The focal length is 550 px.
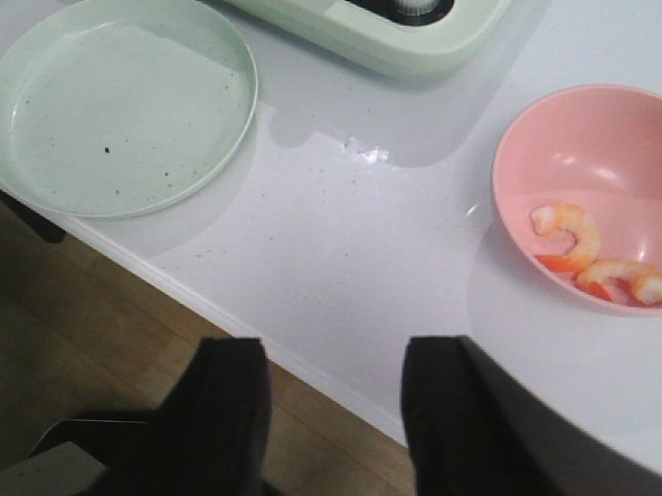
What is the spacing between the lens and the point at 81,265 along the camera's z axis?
120.9cm

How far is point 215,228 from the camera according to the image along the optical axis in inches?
13.76

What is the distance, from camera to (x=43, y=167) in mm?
364

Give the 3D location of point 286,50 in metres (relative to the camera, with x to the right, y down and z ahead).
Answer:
(-0.032, -0.145, 0.400)

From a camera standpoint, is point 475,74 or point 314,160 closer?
point 314,160

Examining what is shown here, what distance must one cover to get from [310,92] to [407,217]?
11.6cm

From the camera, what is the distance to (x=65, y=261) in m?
1.212

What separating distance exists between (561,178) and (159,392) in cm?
96.0

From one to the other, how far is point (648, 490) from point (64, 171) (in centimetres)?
37.3

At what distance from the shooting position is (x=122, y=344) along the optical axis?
1.142 meters

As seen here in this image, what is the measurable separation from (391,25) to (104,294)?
1.025 m

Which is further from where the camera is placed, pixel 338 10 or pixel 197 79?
pixel 197 79

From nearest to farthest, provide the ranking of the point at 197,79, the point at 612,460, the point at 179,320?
the point at 612,460, the point at 197,79, the point at 179,320

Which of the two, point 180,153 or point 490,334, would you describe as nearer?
point 490,334

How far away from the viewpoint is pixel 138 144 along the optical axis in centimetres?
36.9

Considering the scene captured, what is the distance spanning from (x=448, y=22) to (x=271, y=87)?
129mm

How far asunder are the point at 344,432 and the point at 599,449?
3.434 feet

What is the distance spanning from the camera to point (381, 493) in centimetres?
103.3

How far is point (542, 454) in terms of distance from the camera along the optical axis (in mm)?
73

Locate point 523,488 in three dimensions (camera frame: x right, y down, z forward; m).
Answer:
(0.025, 0.031, 0.073)

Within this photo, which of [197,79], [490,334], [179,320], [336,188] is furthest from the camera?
[179,320]

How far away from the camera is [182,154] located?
36.4cm

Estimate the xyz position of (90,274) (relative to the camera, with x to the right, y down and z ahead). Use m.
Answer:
(-0.525, 0.057, 1.201)
